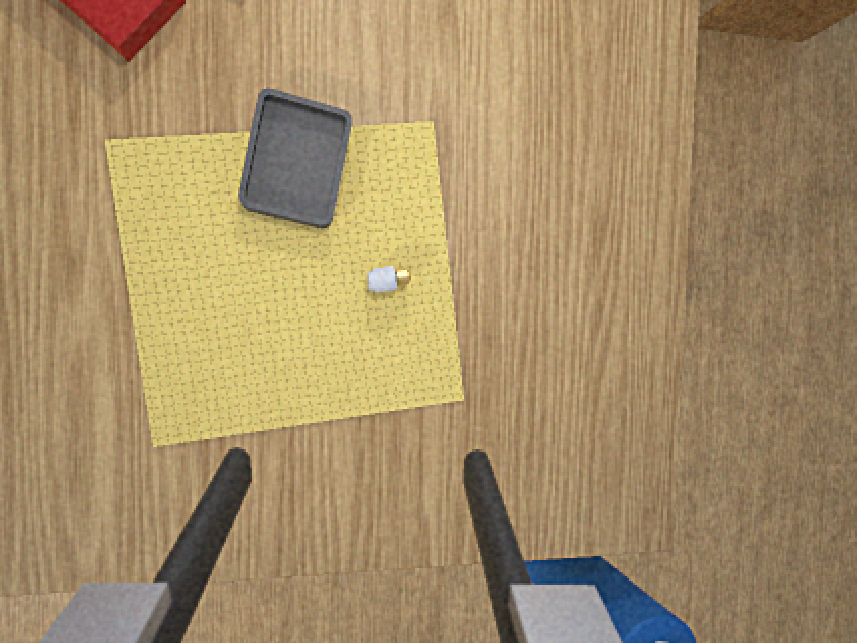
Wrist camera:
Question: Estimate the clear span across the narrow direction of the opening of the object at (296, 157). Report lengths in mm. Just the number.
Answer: 69

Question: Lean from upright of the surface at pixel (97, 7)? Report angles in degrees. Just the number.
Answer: 89

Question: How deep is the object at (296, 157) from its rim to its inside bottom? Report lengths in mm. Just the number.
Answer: 10

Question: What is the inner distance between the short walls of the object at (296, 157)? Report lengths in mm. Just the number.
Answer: 90

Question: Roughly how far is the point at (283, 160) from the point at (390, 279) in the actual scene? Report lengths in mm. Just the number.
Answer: 136

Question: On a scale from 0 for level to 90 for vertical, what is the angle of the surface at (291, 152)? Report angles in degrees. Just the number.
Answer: 0

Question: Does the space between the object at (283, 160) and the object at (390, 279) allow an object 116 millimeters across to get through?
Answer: no

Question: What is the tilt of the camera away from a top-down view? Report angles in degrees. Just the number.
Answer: 14

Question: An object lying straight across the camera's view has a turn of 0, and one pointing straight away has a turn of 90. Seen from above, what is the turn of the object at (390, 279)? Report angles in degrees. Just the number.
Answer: 9

